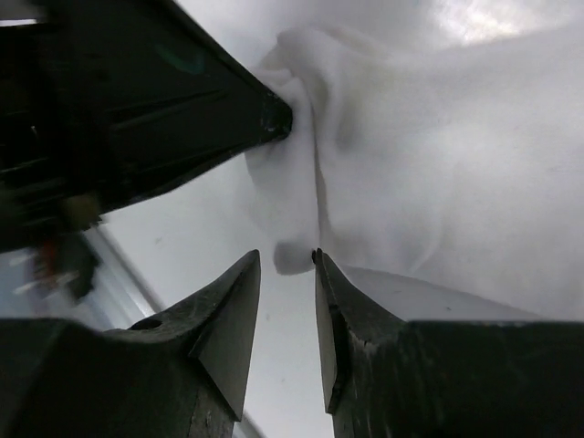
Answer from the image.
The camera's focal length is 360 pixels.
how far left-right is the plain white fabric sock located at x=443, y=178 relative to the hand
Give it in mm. 58 mm to the right, more or less.
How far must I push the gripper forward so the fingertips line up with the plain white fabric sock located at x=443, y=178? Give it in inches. Close to 0.5 in.
